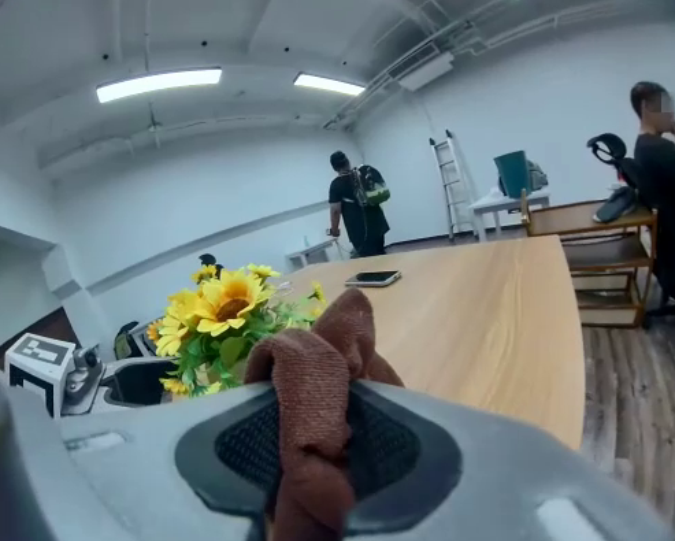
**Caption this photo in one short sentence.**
A wrist-level view of a room with a wooden table, yellow flowers and two people in dark clothes.

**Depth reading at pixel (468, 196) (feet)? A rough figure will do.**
11ft

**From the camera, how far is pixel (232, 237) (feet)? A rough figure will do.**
10ft

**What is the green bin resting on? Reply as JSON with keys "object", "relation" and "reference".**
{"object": "green bin", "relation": "on", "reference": "white table"}

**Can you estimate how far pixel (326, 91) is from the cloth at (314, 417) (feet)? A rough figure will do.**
15ft

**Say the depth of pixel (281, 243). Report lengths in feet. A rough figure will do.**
11ft

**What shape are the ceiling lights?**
Long, narrow rectangles

